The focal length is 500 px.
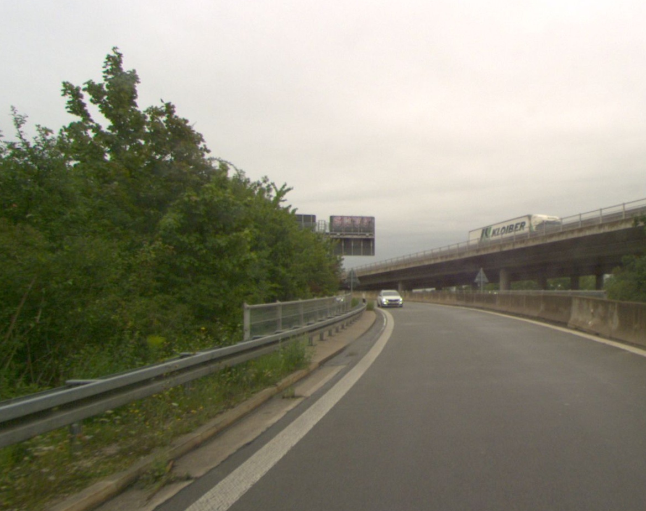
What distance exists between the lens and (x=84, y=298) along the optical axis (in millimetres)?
9379

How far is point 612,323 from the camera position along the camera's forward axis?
1189 centimetres

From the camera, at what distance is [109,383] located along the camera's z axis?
7255 millimetres

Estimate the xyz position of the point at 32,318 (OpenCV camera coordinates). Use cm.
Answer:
(-383, 94, 857)

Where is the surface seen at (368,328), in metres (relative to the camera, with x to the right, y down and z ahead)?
(1.89, 2.89, 20.10)

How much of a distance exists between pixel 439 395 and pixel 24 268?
607 centimetres

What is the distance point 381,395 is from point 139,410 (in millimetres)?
3575

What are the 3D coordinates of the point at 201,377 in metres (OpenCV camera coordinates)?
(-1.46, 1.61, 7.26)

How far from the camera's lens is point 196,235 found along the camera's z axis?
14657mm

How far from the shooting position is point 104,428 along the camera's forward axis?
5325 millimetres

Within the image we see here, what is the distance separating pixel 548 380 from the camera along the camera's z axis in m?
8.06

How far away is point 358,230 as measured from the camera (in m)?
56.3

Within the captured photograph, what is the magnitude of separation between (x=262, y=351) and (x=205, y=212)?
5.79 m

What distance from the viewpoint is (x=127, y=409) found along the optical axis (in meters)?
5.67

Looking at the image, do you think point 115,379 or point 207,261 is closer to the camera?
point 115,379

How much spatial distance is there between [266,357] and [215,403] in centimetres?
186

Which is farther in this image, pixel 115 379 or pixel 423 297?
pixel 423 297

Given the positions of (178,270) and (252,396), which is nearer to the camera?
(252,396)

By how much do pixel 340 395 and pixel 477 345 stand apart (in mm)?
6093

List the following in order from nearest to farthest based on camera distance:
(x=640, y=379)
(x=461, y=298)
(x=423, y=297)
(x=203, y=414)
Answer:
(x=203, y=414) < (x=640, y=379) < (x=461, y=298) < (x=423, y=297)

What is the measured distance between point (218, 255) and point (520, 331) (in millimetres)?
9988

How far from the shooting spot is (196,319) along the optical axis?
1364 centimetres

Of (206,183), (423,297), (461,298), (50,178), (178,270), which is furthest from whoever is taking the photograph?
(423,297)
